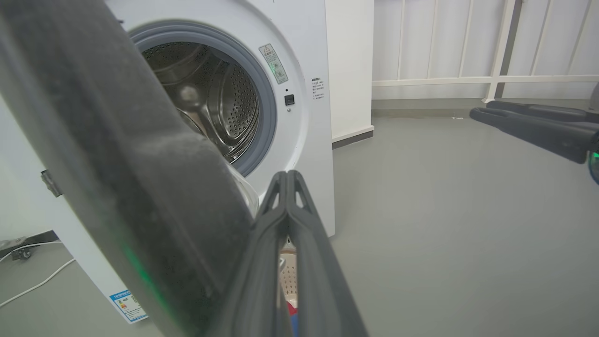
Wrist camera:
More than 600 mm between the camera and the spot at x=342, y=92? Return a boolean.
True
How far is the spot at x=349, y=73 from where the picture was taken? Answer in mm.
1206 mm.
Work out how far the spot at x=353, y=233 is from the camera's viewpoint. Answer in mm.
777 mm.
